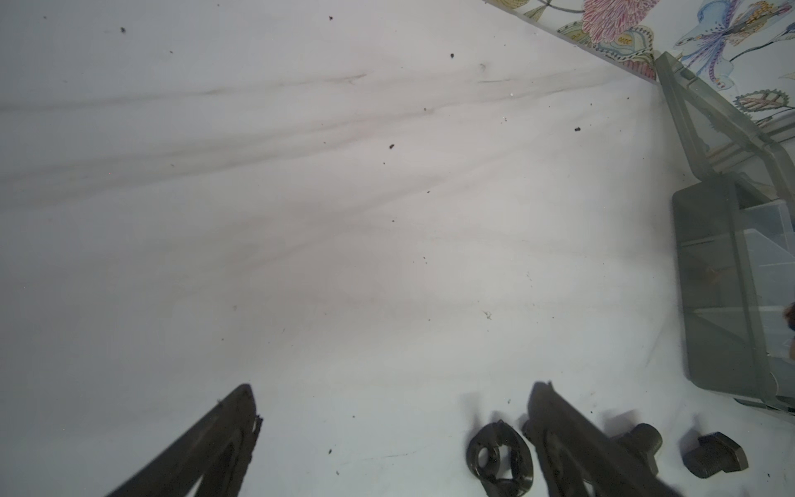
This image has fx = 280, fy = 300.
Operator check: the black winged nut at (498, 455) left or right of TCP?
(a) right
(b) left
(a)
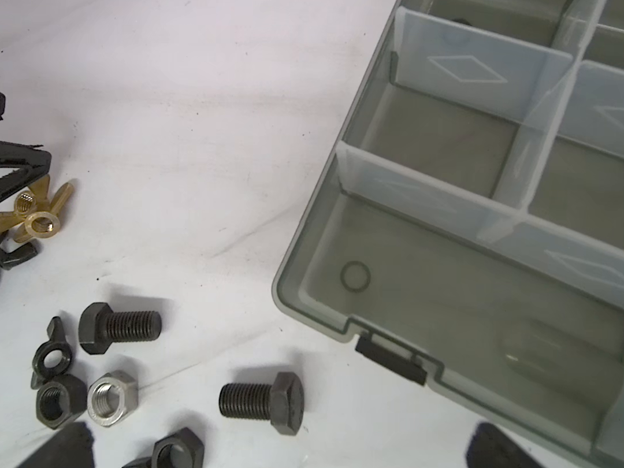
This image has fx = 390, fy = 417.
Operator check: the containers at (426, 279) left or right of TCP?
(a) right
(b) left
(a)
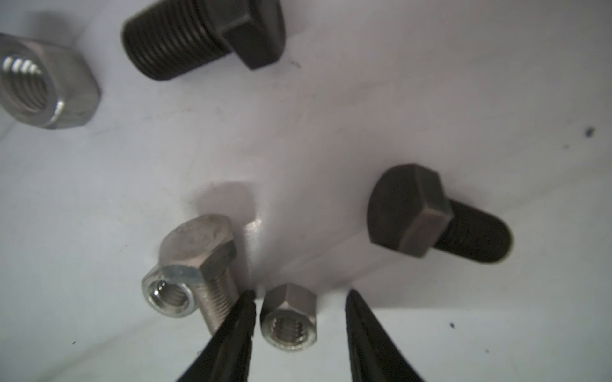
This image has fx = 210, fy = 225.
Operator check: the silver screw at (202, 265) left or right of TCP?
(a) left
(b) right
(a)
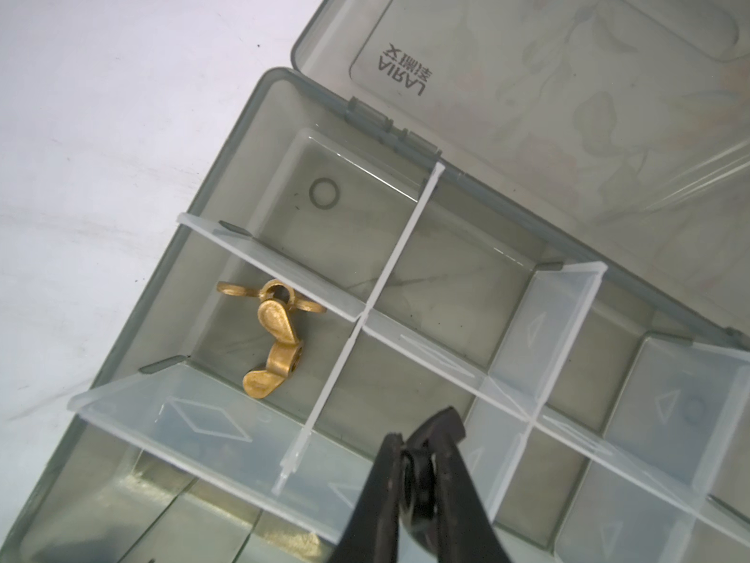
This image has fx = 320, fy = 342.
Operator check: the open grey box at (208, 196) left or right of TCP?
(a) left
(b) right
(a)
